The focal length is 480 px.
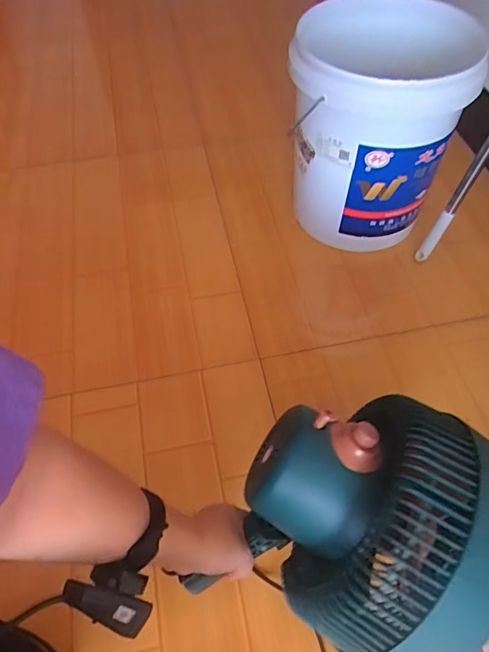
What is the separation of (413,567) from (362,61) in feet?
2.741

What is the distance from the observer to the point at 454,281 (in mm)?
921

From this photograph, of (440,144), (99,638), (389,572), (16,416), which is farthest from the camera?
(440,144)

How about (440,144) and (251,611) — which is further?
(440,144)

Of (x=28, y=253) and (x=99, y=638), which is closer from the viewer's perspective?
(x=99, y=638)

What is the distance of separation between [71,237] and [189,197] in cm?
32.0

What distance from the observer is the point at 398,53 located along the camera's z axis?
0.870 m

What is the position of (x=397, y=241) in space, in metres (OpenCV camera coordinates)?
(0.287, -0.159, 0.891)

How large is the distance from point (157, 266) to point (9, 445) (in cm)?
63.0

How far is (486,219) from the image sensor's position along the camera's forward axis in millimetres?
842

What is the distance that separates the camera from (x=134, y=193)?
122.0 cm

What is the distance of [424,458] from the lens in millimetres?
408

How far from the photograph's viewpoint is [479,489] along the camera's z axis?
39.5 centimetres

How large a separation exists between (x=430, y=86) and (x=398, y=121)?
0.057 metres

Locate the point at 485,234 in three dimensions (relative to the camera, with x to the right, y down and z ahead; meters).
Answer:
(0.438, -0.166, 0.860)

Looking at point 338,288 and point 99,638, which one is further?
point 338,288

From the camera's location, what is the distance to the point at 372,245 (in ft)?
2.924

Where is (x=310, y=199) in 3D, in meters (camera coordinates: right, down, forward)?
(0.119, -0.230, 0.863)

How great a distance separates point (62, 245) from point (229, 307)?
61.8 cm

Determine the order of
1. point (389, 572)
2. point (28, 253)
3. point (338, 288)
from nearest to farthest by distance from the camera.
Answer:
1. point (389, 572)
2. point (338, 288)
3. point (28, 253)

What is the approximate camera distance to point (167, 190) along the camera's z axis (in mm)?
1273

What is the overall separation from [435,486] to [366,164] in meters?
0.518

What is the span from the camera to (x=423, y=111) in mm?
675
